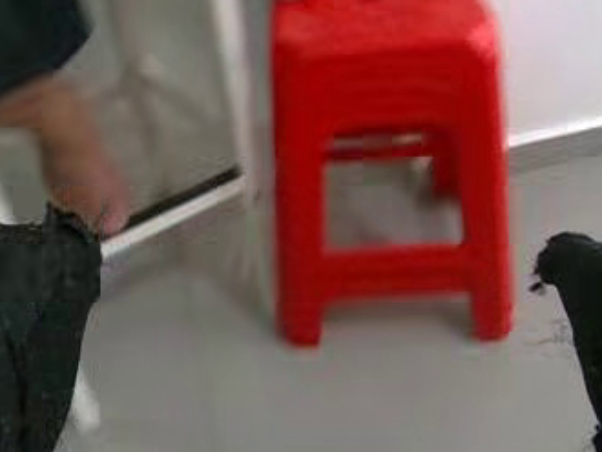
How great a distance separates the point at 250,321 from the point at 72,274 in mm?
1014

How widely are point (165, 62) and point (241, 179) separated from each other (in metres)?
0.214

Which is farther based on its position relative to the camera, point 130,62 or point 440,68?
point 130,62

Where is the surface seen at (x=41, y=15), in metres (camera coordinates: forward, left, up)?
(0.554, 0.198, 0.160)

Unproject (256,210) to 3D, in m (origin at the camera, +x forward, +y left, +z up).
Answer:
(0.967, 0.057, 0.021)

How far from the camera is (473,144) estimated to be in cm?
85.1

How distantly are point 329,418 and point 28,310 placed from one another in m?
0.920

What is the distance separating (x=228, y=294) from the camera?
1145 mm

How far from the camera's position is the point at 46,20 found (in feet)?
1.829

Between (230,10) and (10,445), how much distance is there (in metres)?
0.772

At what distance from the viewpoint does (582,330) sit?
0.332 ft

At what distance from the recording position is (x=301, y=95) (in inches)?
32.41

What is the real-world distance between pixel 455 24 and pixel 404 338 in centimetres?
44.6

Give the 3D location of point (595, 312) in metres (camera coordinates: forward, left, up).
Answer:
(0.097, -0.037, -0.011)

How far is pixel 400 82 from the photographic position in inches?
32.07

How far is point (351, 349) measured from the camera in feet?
3.430

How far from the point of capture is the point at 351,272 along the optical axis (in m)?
0.963

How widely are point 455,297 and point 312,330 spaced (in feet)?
0.716

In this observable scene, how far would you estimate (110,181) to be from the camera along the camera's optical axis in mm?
873

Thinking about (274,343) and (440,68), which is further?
(274,343)
